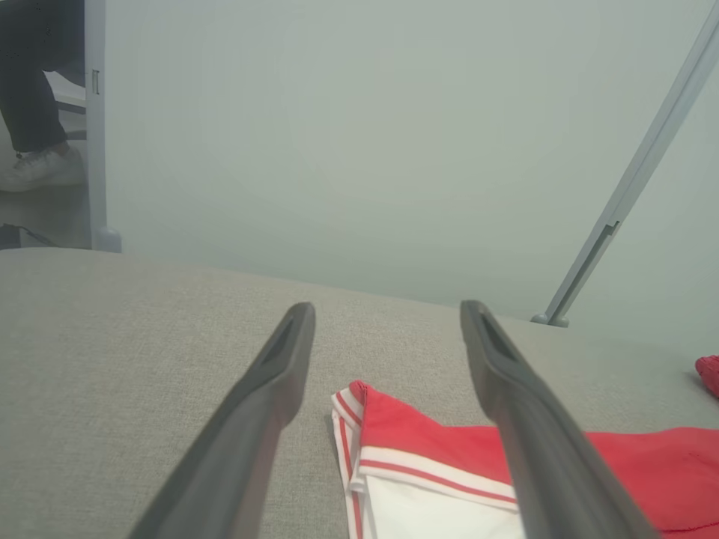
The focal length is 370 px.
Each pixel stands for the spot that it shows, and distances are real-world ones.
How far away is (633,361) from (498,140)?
473mm

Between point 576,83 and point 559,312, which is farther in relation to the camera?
point 559,312

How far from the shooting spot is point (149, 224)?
0.762 metres

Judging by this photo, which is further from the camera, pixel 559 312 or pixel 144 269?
pixel 559 312

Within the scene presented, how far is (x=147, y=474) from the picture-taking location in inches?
8.30

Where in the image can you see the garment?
[424,442]

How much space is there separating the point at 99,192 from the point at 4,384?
602mm

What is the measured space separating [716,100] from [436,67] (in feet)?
2.017

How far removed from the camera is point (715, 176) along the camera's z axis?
2.510 ft

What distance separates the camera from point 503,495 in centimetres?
21.7

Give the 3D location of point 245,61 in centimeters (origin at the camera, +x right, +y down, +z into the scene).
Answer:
(-19.4, -35.6, 65.4)

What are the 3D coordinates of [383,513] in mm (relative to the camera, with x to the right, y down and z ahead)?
(13, 140, 200)

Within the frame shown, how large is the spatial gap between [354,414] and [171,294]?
0.228m

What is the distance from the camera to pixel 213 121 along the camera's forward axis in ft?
2.272

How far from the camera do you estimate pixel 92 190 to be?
73.1 centimetres

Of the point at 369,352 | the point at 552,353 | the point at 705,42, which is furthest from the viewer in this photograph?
the point at 705,42

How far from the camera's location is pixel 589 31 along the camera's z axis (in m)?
0.635

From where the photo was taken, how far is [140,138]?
2.294 feet
